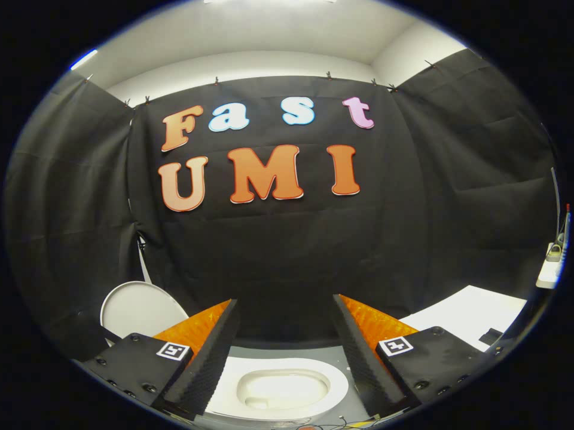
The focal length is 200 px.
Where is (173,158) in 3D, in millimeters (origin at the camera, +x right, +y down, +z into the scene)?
(-708, -415, 1039)

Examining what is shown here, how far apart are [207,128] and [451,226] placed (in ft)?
5.62

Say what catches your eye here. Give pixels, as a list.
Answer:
- toilet lid (142, 310)
- white table (471, 310)
- bright bowl (283, 388)
- toilet seat (336, 382)

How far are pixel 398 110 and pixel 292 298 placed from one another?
1.75 metres

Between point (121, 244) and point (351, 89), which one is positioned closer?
point (121, 244)

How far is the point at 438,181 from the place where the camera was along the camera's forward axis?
1.00 meters

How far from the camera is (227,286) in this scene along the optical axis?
3.680ft

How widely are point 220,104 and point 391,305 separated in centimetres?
200.2

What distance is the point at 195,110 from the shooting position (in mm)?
1036

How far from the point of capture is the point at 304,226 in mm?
1095

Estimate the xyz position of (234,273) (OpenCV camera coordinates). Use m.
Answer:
(-0.321, 0.402, 1.108)

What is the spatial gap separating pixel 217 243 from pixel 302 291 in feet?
2.00

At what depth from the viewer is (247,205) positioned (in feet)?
3.53

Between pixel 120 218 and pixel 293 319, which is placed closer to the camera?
pixel 120 218

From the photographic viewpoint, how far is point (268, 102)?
108.1 cm

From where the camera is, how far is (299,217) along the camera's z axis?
109.1cm

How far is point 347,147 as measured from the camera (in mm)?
1106
